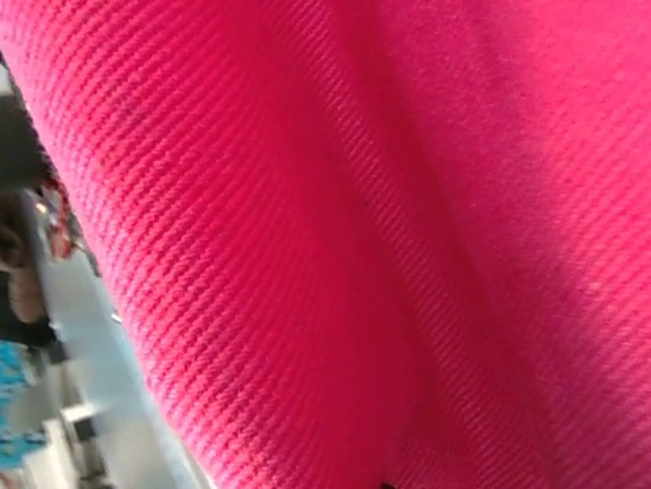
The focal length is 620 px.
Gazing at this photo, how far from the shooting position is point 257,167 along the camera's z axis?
3.07 inches

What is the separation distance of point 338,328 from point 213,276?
0.070 ft

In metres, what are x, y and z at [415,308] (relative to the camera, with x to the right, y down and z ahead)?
(0.016, 0.011, 0.110)

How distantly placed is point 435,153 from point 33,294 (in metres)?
0.850

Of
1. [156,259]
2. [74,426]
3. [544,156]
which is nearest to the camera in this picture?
[156,259]

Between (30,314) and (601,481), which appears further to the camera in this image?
(30,314)

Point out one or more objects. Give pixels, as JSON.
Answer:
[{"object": "metal rail", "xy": [120, 418]}]

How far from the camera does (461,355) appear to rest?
0.109 m

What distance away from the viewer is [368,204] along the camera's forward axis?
0.360 feet

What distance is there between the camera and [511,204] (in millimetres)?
100

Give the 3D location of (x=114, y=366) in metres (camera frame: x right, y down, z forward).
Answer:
(-0.170, 0.098, 0.493)

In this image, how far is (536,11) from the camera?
0.297 feet

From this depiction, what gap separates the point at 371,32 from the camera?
111 mm

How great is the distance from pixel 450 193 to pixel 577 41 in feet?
0.106

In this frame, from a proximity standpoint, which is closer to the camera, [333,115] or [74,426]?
[333,115]

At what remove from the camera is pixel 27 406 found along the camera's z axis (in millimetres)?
2643

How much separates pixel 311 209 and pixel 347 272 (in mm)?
13

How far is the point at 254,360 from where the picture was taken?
72 millimetres
